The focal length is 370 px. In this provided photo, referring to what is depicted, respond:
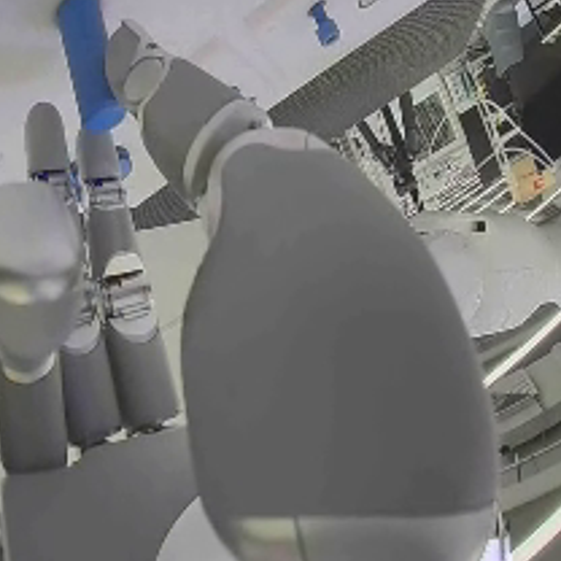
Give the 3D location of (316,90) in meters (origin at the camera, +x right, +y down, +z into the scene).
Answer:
(0.045, -0.164, 0.379)

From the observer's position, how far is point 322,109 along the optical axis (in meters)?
0.45

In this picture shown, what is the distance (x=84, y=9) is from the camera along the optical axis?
9.2 centimetres

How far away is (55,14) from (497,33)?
2091mm

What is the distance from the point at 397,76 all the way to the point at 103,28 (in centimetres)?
51.1

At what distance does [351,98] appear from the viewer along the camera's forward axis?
0.49m

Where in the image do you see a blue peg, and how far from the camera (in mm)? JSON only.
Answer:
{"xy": [87, 57], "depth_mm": 92}

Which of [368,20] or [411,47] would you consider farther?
[411,47]

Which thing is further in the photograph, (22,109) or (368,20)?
(368,20)

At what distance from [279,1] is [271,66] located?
0.218 feet

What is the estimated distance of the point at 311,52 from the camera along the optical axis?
259 mm

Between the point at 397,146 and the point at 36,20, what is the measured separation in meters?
0.81

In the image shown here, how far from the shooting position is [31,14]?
0.298ft

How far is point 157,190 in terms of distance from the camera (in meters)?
0.39

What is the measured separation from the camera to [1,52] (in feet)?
0.32

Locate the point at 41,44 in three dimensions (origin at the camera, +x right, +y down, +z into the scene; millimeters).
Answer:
(-90, -73, 106)

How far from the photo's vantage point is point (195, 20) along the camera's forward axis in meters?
0.15
